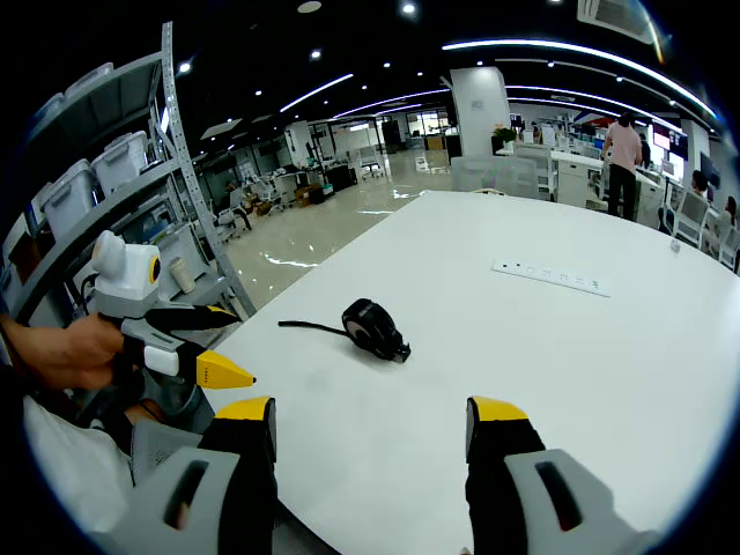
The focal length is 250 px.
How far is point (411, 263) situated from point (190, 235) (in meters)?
0.976

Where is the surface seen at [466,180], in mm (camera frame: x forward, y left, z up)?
(1040, -439, 499)

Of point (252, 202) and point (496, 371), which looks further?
point (252, 202)

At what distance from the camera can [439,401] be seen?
0.954 feet

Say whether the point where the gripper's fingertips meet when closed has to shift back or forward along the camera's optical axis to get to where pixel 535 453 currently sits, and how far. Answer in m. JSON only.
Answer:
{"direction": "back", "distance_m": 0.074}

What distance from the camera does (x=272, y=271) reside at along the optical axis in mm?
2627

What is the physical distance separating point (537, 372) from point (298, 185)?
5.480 meters

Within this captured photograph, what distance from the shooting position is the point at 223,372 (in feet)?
0.550

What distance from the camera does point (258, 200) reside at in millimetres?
4949

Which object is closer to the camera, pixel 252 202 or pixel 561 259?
pixel 561 259

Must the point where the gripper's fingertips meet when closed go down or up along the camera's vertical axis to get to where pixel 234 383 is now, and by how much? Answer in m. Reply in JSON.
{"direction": "down", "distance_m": 0.021}

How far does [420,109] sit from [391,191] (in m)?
2.949

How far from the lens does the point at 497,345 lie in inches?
13.40

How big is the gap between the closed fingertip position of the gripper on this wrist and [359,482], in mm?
194

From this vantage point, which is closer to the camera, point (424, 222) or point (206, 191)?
point (424, 222)

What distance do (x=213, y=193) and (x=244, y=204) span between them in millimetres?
1193

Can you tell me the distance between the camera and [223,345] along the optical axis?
0.471 meters

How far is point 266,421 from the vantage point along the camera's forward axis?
0.254 feet

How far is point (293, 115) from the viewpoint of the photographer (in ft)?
16.526

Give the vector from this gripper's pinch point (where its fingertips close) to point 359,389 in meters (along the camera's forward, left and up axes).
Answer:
(0.209, 0.027, -0.090)

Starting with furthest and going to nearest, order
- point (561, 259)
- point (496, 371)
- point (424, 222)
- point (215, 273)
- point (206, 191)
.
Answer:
point (206, 191), point (215, 273), point (424, 222), point (561, 259), point (496, 371)

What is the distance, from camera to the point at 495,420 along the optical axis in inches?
3.09

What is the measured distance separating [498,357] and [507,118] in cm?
580.4

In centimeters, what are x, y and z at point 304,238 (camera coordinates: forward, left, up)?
(320.6, 95.6, 63.3)

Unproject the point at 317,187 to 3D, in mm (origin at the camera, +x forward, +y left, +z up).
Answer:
(4531, 1146, 1943)

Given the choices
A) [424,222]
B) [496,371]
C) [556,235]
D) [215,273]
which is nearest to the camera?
[496,371]

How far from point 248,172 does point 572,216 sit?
6.752m
